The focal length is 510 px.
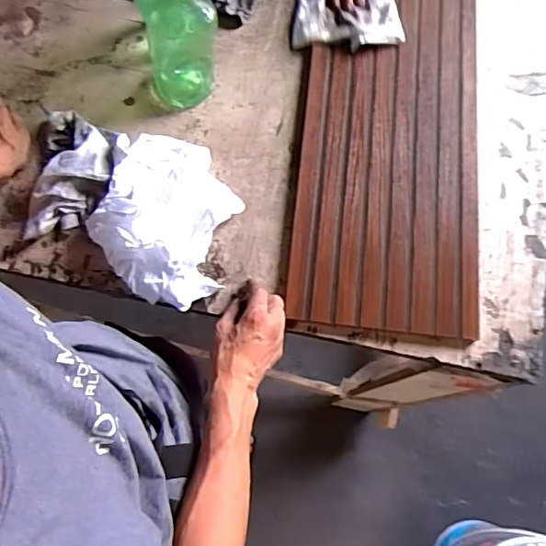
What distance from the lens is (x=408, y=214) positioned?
0.694m

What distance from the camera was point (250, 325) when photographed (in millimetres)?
584

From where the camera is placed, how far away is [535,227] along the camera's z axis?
70.6cm

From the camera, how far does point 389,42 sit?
0.763 m

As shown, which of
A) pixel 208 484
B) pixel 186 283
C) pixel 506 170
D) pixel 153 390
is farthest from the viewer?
pixel 506 170

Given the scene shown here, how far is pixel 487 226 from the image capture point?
2.304ft

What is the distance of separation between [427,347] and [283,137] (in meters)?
0.351

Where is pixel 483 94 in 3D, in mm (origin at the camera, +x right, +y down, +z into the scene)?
(314, -267, 769)

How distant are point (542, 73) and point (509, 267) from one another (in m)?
0.323

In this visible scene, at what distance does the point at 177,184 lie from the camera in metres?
0.654

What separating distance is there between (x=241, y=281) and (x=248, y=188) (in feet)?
0.439

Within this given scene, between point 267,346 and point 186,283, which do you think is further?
point 186,283

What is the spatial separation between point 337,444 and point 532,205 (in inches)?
34.23

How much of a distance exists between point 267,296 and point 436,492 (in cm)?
103.4

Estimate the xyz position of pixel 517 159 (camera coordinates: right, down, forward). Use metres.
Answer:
(0.350, -0.163, 0.738)

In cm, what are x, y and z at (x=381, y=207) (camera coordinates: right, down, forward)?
(14.6, -8.9, 69.4)

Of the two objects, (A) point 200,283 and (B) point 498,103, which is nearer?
(A) point 200,283

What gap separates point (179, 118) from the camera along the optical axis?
74.1 centimetres

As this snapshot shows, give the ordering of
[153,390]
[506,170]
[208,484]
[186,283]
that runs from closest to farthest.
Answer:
[208,484] → [153,390] → [186,283] → [506,170]

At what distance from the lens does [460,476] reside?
1.383m

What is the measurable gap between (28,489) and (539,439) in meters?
1.477

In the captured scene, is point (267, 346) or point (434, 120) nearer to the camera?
point (267, 346)

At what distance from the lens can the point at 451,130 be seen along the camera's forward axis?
2.391ft
